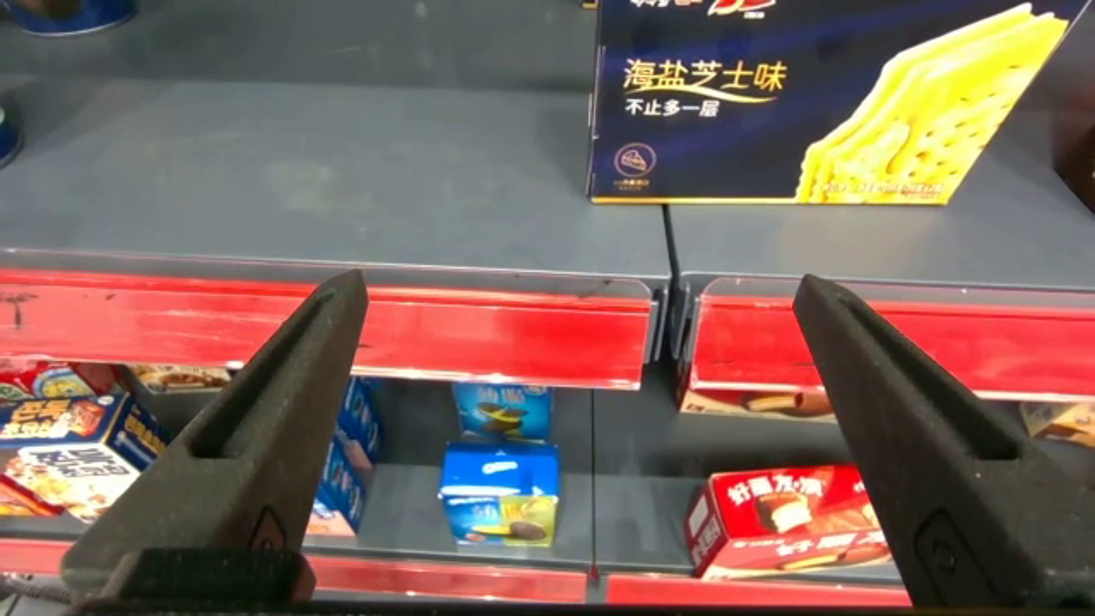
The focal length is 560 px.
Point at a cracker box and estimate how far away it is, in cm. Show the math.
Position in the image: (777, 101)
Edge pixels: (594, 102), (1015, 102)
Span in pixels = 1015 - 594 = 421 px
Actual span ≈ 15.7 cm
Distance = focal length · actual span / span in pixels = 560 · 15.7 / 421 = 20.9 cm
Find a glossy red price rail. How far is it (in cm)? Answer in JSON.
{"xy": [538, 339], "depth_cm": 22.5}
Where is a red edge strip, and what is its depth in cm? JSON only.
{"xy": [28, 555], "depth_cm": 54.4}
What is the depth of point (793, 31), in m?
0.190
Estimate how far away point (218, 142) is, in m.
0.276
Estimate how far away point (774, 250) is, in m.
0.228
